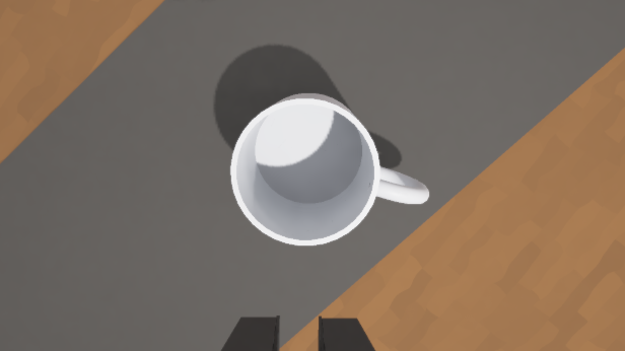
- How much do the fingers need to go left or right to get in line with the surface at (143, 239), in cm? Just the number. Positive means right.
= -11.6
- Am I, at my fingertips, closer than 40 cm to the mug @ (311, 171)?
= Yes.
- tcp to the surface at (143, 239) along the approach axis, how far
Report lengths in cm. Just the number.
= 28.1
